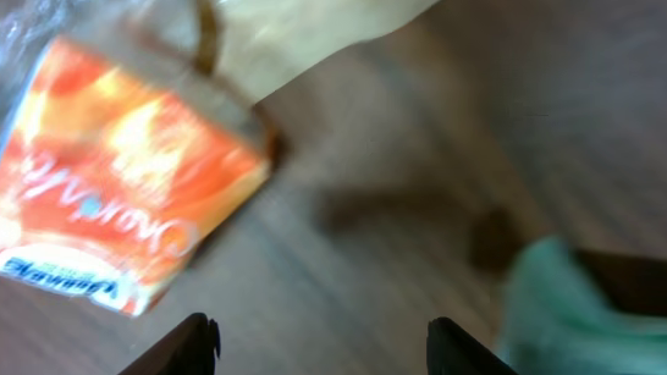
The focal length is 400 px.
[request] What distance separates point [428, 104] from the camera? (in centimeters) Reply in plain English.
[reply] The distance from the camera to point [428, 104] is 10.4 cm.
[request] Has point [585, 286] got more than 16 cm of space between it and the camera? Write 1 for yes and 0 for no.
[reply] 0
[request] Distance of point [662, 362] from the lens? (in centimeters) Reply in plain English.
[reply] Point [662, 362] has a depth from the camera of 10.5 cm.
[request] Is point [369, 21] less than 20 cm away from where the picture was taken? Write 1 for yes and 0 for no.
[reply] 1
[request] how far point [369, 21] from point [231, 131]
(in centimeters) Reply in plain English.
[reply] Taking depth into account, point [369, 21] and point [231, 131] are 4.4 cm apart.
